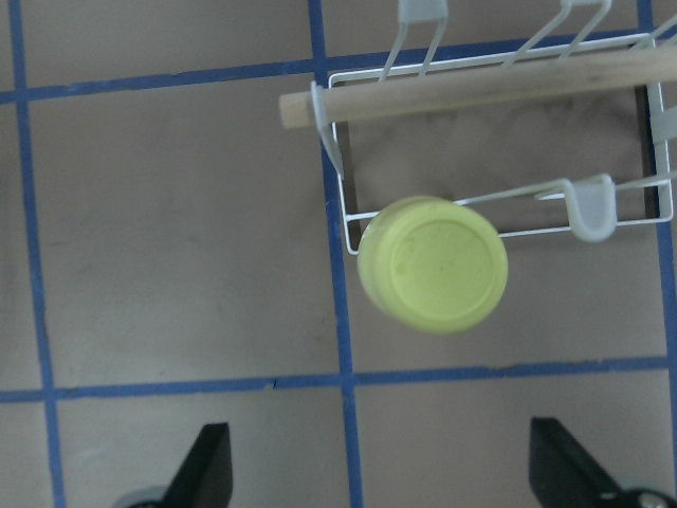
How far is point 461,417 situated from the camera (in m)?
0.362

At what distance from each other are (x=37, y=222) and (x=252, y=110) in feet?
0.628

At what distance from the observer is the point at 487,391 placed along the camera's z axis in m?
0.360

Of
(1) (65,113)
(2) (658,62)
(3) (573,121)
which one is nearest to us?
(2) (658,62)

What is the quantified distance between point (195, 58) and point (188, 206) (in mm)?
112

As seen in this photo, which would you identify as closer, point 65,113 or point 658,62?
point 658,62

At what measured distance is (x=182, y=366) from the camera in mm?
377

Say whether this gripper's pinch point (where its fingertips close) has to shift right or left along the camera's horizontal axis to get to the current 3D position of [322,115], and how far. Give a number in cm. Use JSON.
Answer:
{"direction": "left", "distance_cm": 1.9}

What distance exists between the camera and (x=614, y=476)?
1.167ft

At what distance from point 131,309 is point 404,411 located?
0.732 feet

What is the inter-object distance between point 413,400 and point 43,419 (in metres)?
0.292

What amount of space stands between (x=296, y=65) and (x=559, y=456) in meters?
0.320

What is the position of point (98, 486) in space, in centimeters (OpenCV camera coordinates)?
(-19.4, 18.6, 38.5)

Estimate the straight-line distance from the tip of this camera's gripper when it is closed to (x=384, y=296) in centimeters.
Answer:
6.6

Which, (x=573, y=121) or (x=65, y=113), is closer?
(x=573, y=121)

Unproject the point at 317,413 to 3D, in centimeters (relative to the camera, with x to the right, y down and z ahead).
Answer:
(-2.0, 12.3, 37.0)

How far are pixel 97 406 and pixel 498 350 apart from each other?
312 millimetres

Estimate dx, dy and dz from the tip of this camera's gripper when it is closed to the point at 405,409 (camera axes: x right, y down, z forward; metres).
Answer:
(0.035, 0.058, 0.206)

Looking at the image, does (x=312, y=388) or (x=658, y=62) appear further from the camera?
(x=312, y=388)

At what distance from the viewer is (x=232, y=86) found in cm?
36.9

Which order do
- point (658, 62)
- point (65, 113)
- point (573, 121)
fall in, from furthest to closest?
point (65, 113)
point (573, 121)
point (658, 62)

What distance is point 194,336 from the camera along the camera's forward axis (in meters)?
0.376

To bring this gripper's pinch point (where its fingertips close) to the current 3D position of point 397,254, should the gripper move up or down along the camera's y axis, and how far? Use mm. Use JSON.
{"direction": "up", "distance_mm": 59}

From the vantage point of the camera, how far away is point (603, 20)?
34.8 cm

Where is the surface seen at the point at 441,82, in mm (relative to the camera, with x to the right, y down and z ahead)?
(37, -65, 188)

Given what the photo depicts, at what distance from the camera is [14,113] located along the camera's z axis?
1.253 ft

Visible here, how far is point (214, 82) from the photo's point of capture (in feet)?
1.214
